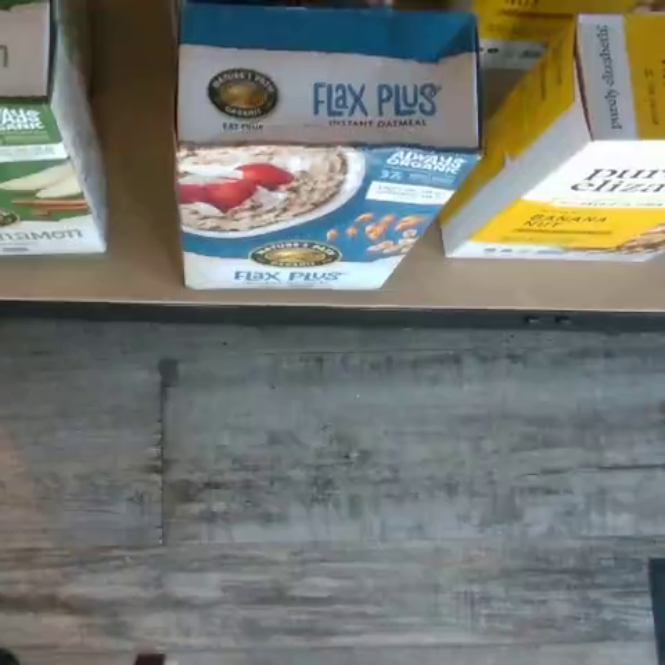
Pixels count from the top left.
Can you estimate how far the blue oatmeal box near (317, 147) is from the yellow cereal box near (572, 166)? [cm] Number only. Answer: 11.9
